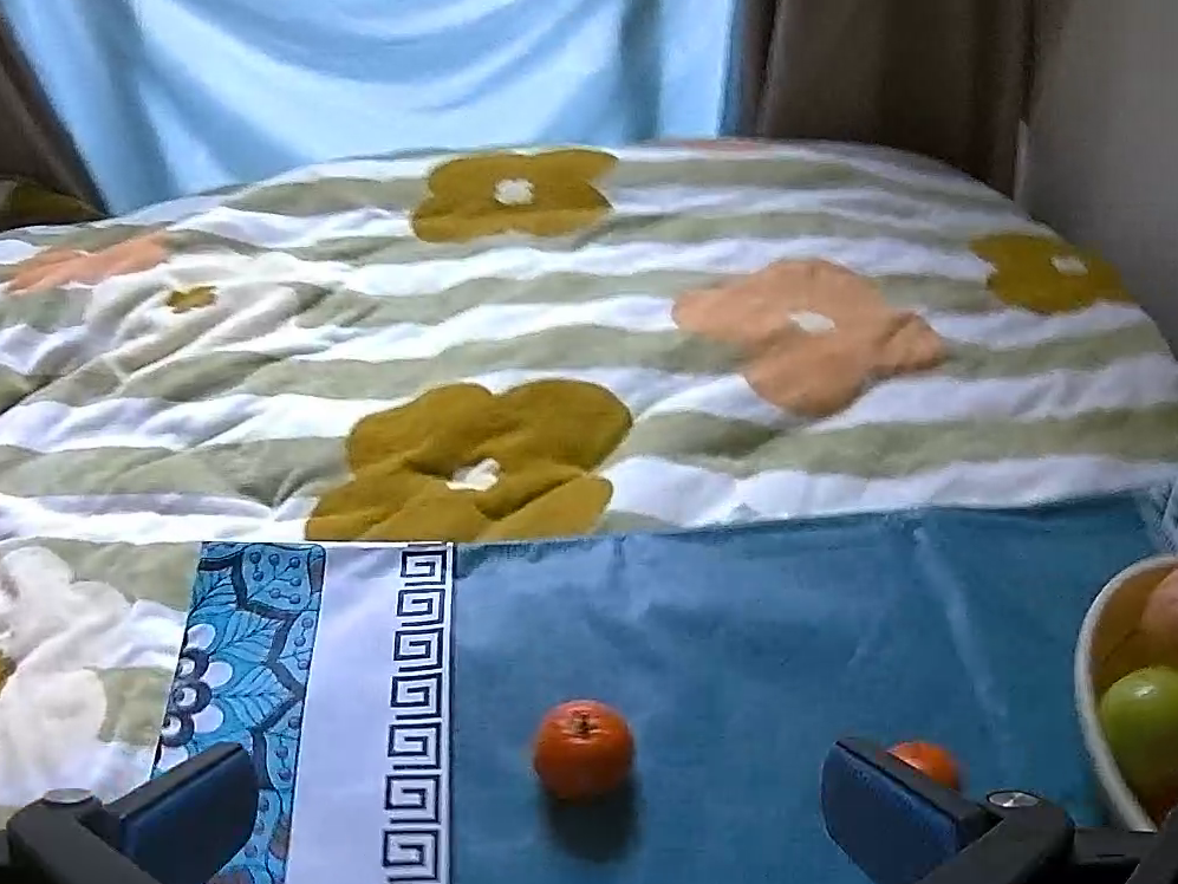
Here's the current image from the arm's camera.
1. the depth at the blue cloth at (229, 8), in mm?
approx. 1259 mm
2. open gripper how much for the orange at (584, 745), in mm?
approx. 38 mm
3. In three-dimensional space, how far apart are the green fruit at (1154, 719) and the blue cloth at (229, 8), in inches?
approx. 63.3 in
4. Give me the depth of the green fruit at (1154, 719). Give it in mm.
approx. 283 mm
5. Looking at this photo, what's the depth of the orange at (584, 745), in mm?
approx. 325 mm
